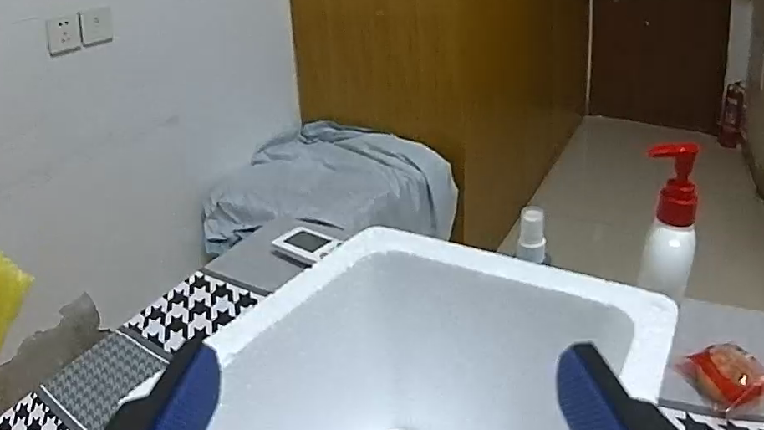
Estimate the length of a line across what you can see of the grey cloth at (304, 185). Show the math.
Actual span ≈ 68.6 cm
Endpoints: (210, 193), (452, 175)
Span in the image = √((452 - 210)² + (193 - 175)²) = 243 px
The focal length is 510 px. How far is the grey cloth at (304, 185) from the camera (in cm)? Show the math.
Depth = focal length · actual span / span in the image = 510 · 68.6 / 243 = 144.0 cm
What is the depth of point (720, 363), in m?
0.34
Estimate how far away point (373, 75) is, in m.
1.52
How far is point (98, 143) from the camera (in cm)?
106.1
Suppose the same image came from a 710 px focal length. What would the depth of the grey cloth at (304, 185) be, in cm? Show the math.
Depth = focal length · actual span / span in the image = 710 · 68.6 / 243 = 200.4 cm
